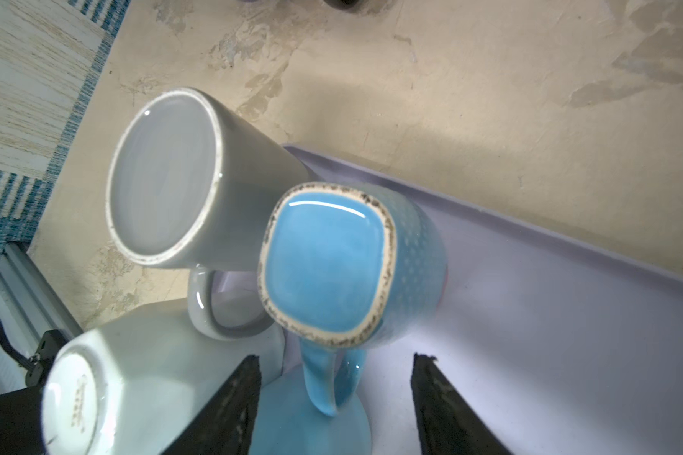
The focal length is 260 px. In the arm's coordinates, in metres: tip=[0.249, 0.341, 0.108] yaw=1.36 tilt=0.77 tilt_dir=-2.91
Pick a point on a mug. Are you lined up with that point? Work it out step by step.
Mug: at (352, 274)
Where the gripper would land if lowered straight down: (385, 332)
Offset right in the picture ≈ 0.013 m (measured in the arm's xy plane; from this camera angle, the point appears left of the landing spot)
Offset up in the picture ≈ 0.032 m
Picture right, in the arm's axes = (cos(yaw), sin(yaw)) = (cos(1.36), sin(1.36)) = (0.209, 0.978)
Picture up, in the arm's axes = (-sin(yaw), cos(yaw)) = (-0.978, 0.209)
Move = offset right × picture right + offset up × picture up = 0.013 × (0.209, 0.978) + 0.032 × (-0.978, 0.209) = (-0.029, 0.019) m
New position = tip + move = (0.249, 0.341) + (-0.029, 0.019) = (0.220, 0.360) m
Length of the move = √((-0.029)² + 0.019²) = 0.035 m
Lined up (within 0.02 m)? 0.035 ≥ 0.02, so no
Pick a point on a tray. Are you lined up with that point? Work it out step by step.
Tray: at (564, 335)
Where the gripper would land if lowered straight down: (385, 332)
Offset right in the picture ≈ 0.098 m
Offset up in the picture ≈ 0.004 m
Picture right, in the arm's axes = (cos(yaw), sin(yaw)) = (cos(1.36), sin(1.36)) = (0.209, 0.978)
Picture up, in the arm's axes = (-sin(yaw), cos(yaw)) = (-0.978, 0.209)
Move = offset right × picture right + offset up × picture up = 0.098 × (0.209, 0.978) + 0.004 × (-0.978, 0.209) = (0.017, 0.097) m
New position = tip + move = (0.249, 0.341) + (0.017, 0.097) = (0.266, 0.438) m
Length of the move = √(0.017² + 0.097²) = 0.098 m
Lined up (within 0.02 m)? 0.098 ≥ 0.02, so no
